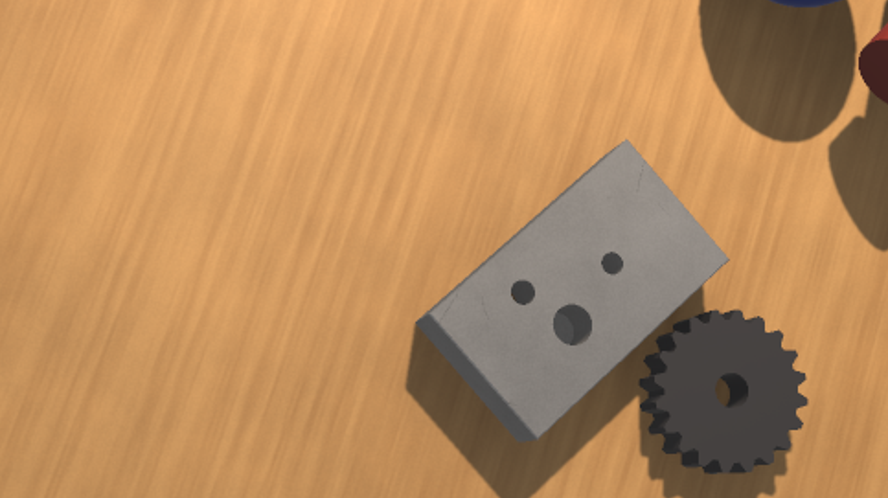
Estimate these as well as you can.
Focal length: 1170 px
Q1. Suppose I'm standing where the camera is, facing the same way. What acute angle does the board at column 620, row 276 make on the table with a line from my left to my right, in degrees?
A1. 42 degrees.

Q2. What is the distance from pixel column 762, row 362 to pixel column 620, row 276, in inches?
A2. 2 inches.

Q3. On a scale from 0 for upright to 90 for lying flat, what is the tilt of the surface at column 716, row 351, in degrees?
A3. 90 degrees.

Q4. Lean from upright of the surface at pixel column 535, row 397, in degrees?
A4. 90 degrees.

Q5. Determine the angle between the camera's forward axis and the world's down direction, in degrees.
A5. 19 degrees.

